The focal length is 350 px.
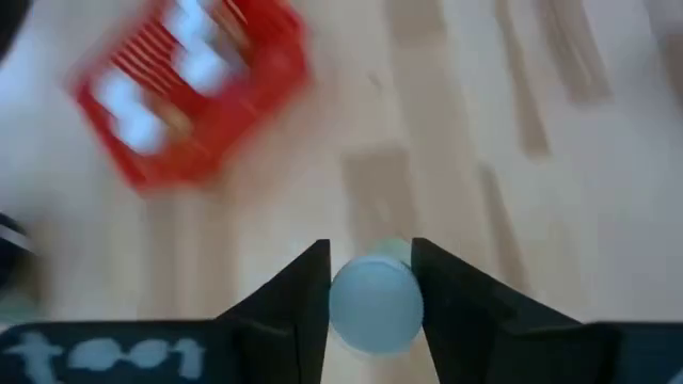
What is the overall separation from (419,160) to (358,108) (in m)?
0.058

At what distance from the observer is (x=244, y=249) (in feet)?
0.807

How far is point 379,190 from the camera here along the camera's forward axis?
9.26 inches

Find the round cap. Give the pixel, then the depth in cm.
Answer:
(374, 319), 9.0 cm

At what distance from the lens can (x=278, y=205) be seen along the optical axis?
0.807ft

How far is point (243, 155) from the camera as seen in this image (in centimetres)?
25.8

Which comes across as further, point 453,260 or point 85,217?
point 85,217

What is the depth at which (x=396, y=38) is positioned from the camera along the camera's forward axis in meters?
0.248

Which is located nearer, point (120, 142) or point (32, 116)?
point (120, 142)

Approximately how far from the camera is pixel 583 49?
22.0 cm

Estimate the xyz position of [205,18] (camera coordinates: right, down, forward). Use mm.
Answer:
(-90, -115, 222)

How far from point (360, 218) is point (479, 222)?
0.254 feet

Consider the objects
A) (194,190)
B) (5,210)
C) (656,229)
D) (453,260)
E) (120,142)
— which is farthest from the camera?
(5,210)

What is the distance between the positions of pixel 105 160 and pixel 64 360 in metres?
0.309

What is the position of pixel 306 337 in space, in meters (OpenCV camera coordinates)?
(-0.007, 0.027, 0.066)

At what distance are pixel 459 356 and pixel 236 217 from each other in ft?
0.679

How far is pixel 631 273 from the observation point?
200 millimetres

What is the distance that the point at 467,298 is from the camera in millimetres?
68
